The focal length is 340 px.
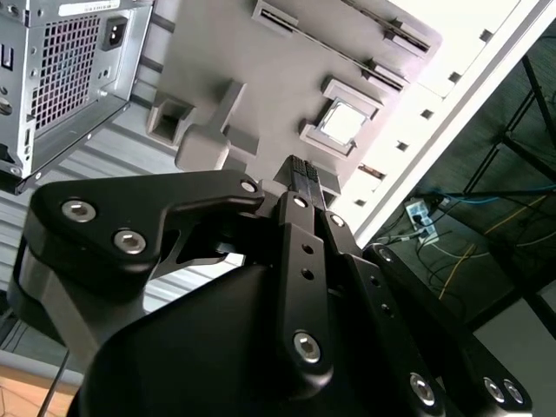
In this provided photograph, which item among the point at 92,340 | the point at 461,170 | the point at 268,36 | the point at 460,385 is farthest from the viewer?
the point at 461,170

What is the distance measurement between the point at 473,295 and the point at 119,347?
1.906 m

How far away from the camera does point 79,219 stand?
0.231 feet

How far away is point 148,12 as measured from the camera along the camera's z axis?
293 millimetres

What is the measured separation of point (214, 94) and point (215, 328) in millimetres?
302

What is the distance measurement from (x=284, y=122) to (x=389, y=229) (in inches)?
47.98

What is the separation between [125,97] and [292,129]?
167mm

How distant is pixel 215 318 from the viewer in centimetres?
6.9

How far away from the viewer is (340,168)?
1.227 feet

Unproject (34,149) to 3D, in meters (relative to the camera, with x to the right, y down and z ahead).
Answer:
(-0.158, -0.037, 0.222)

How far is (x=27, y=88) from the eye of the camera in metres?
0.172

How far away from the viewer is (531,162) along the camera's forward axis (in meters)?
1.067

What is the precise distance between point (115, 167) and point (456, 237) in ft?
4.693

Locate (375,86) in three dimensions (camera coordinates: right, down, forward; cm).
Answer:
(9.3, -11.3, 32.3)

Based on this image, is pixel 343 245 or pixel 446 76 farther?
pixel 446 76

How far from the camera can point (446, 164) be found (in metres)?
1.284

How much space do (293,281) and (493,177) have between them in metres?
1.455

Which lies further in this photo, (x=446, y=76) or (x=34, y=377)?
(x=34, y=377)

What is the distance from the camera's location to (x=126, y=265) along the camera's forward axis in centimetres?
6.7

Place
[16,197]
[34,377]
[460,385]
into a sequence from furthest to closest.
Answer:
[34,377] → [16,197] → [460,385]

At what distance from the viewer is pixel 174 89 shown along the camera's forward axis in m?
0.333

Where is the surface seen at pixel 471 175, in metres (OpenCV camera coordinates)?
(0.742, -0.118, 1.304)

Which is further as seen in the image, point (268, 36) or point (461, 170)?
point (461, 170)
